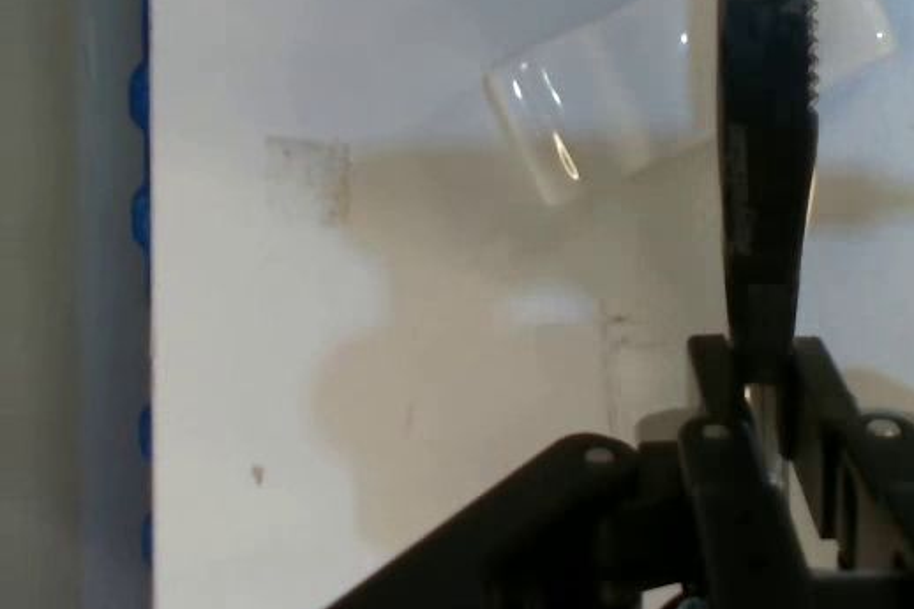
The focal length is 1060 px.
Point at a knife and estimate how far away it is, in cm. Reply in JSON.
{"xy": [766, 11], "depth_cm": 15.2}
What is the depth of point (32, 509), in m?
0.557
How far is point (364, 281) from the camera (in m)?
0.235
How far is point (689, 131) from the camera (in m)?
0.205
